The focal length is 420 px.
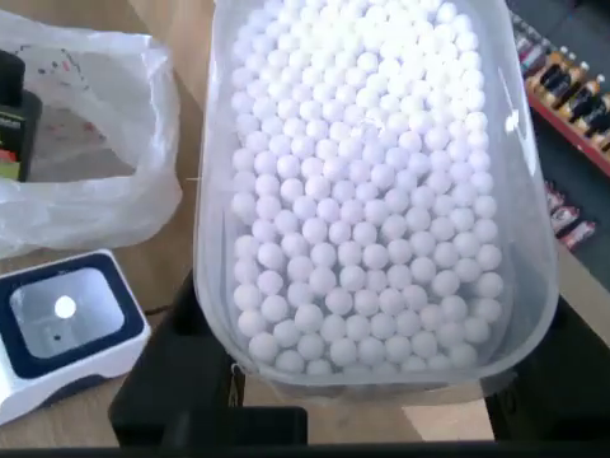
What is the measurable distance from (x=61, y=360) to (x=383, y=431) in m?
0.33

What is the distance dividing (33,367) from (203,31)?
2.041 ft

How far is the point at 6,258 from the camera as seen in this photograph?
37.4 centimetres

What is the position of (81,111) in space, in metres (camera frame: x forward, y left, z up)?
(0.483, 0.257, 0.136)

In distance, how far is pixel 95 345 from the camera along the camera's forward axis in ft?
1.01

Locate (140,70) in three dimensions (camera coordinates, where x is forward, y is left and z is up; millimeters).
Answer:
(468, 184, 178)

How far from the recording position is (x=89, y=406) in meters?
0.34

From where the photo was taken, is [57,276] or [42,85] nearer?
[57,276]

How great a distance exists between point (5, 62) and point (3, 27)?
0.235 ft

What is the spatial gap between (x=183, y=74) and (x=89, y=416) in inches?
24.49

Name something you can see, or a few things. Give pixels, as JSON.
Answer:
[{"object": "tub", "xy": [372, 191]}, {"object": "bag", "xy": [36, 140]}]

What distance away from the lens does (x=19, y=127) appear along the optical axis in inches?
15.31

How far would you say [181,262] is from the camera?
0.48m

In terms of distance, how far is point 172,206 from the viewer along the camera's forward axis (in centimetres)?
44.8

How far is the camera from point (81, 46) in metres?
0.44

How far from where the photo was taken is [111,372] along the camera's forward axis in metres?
0.33
